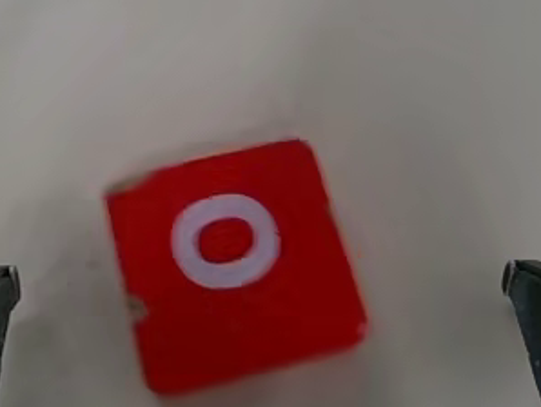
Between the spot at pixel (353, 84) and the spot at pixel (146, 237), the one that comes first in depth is the spot at pixel (146, 237).
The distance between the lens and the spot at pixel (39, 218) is 11.0 cm.
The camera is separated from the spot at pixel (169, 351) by 9.3 cm.
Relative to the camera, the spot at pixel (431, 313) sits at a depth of 10.6 cm.
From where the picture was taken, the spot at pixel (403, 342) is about 10.5 cm away.
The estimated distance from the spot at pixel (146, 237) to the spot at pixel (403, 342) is 4.0 cm.
